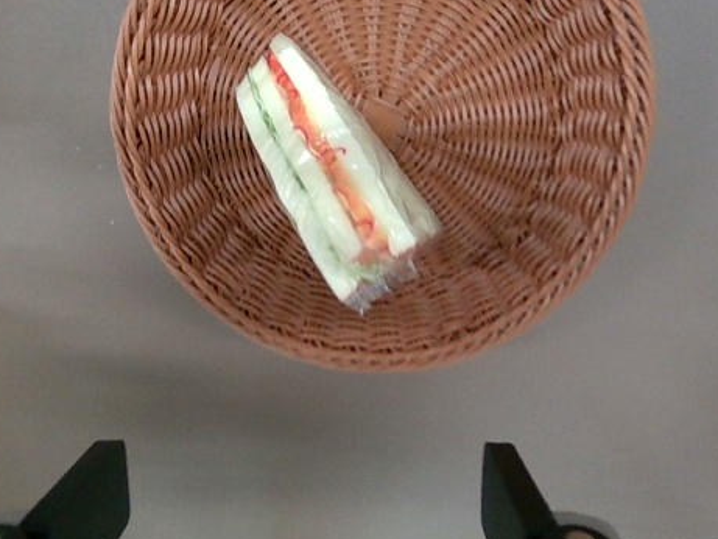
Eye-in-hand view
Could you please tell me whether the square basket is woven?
The basket is woven, but it is round rather than square.

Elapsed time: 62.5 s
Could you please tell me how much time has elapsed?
62.5 s

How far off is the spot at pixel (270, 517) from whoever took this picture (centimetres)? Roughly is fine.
50 centimetres.

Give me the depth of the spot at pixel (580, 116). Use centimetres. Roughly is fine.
35 centimetres.

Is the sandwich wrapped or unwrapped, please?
The sandwich is wrapped in clear plastic.

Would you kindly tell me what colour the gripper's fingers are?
The gripper's fingers are black.

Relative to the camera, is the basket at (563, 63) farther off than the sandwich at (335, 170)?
Yes.

